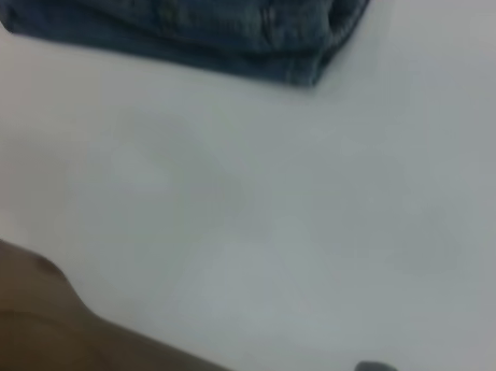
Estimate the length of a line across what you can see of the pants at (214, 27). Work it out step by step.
Actual size ≈ 26.0 cm
Opposite edges: (4, 27), (355, 27)
Size in the image = 355 − 4 = 351 px
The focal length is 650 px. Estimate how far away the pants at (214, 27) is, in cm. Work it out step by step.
Depth = focal length × actual size / size in the image = 650 × 26.0 / 351 = 48.1 cm
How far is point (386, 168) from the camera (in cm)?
45.3
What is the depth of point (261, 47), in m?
0.456
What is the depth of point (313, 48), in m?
0.454
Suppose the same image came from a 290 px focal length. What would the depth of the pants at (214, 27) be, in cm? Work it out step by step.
Depth = focal length × actual size / size in the image = 290 × 26.0 / 351 = 21.5 cm
